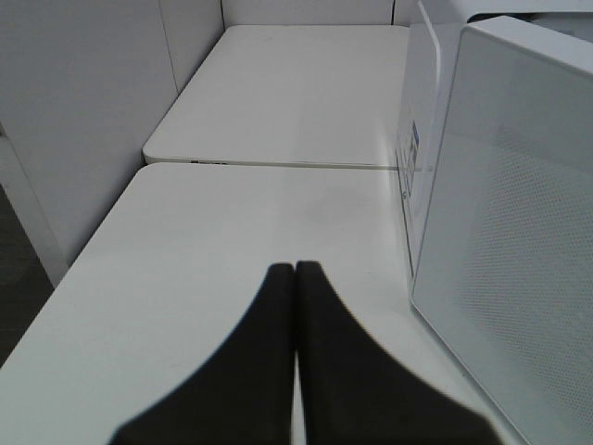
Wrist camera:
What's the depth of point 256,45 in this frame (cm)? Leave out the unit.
98.1
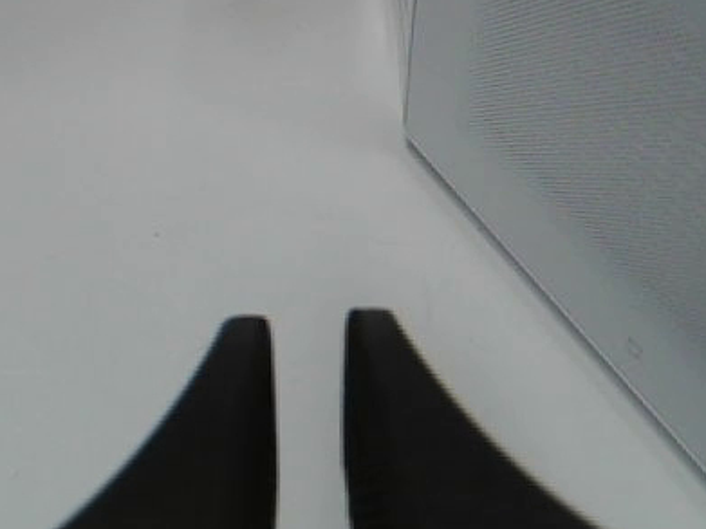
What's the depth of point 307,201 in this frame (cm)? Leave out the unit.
49.2
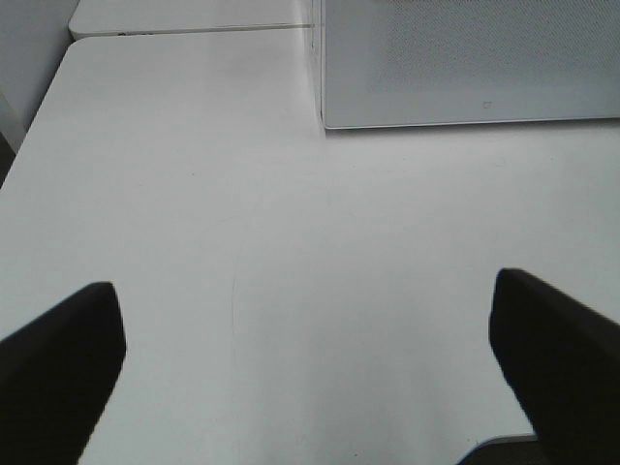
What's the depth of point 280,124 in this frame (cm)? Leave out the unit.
56.4
